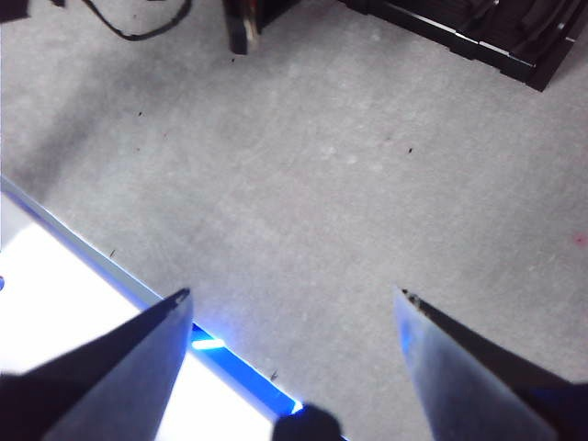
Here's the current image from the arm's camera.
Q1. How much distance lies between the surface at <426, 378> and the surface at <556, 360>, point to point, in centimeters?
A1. 29.5 centimeters.

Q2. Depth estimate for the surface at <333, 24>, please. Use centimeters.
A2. 42.8 centimeters.

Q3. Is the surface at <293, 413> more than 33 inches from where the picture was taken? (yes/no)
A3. No.

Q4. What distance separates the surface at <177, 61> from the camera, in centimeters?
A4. 46.5 centimeters.

